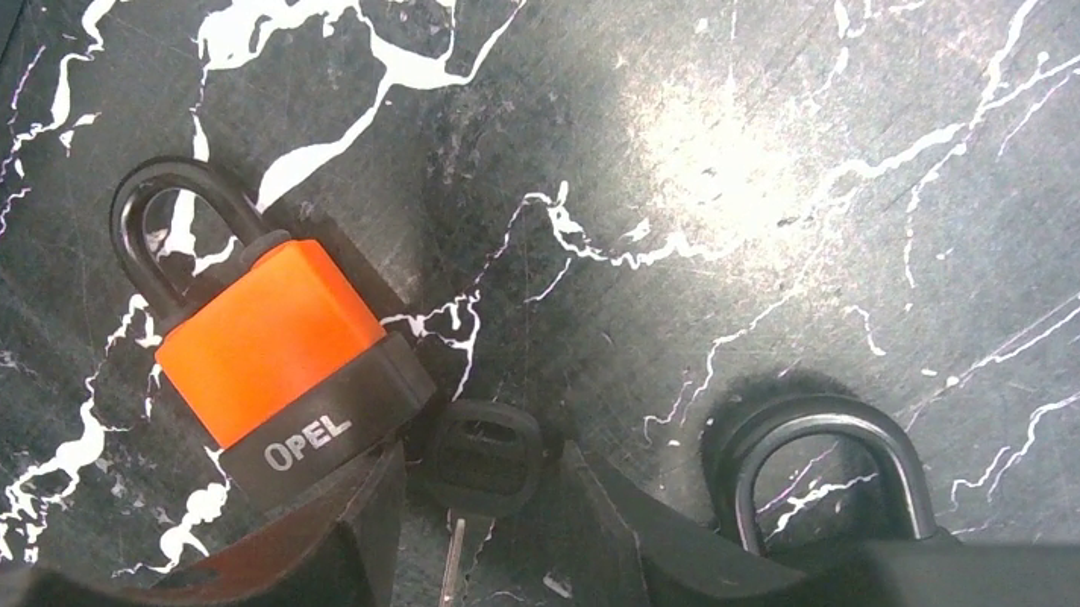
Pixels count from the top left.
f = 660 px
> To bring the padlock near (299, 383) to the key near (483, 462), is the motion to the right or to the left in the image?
right
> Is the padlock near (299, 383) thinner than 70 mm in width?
yes
